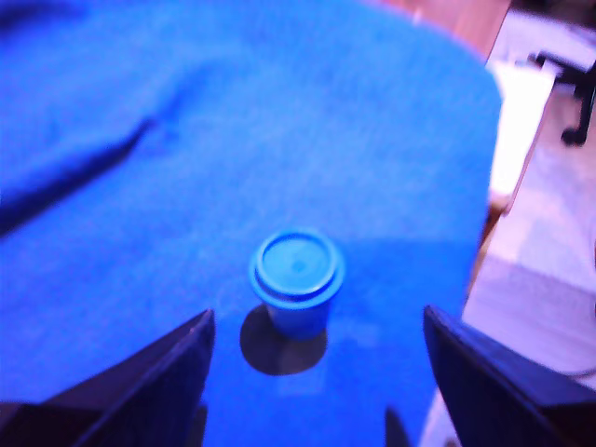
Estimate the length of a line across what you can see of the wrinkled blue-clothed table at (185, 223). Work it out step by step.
Real size ≈ 23.0 cm
Edges: (25, 223), (482, 223)
Size in pixels = 482 - 25 = 457 px
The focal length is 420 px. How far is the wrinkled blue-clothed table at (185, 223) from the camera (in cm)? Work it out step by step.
Distance from the camera = focal length × real size / size in pixels = 420 × 23.0 / 457 = 21.1 cm
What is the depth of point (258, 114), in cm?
28.1
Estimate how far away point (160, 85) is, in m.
0.28
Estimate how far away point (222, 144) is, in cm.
25.8
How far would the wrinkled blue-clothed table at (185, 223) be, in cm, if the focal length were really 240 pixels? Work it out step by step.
Distance from the camera = focal length × real size / size in pixels = 240 × 23.0 / 457 = 12.1 cm
